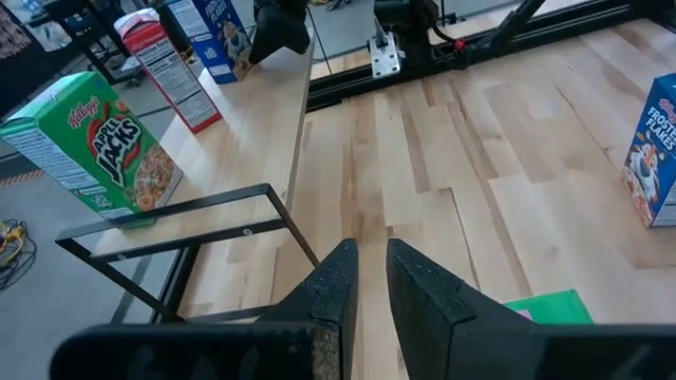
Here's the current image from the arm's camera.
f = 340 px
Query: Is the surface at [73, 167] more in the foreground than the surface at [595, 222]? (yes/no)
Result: yes
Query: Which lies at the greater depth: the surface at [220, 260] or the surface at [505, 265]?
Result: the surface at [220, 260]
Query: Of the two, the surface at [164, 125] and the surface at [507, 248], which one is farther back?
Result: the surface at [164, 125]
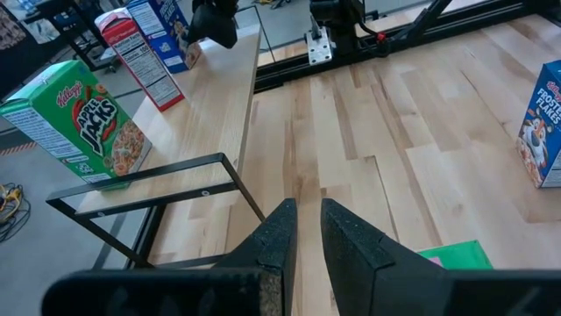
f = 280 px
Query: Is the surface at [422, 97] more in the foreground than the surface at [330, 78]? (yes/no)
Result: yes
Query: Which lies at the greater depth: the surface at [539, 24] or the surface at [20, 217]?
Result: the surface at [20, 217]
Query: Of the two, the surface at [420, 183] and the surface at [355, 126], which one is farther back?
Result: the surface at [355, 126]
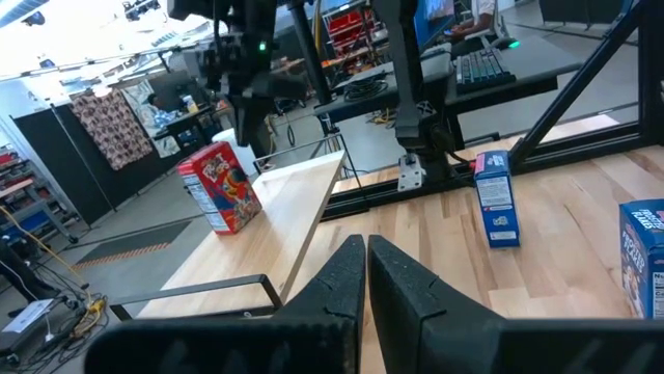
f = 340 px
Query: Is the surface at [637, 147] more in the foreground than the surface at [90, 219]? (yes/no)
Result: yes
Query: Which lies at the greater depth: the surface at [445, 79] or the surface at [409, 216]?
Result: the surface at [445, 79]
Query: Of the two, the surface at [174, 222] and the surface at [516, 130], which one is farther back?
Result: the surface at [174, 222]
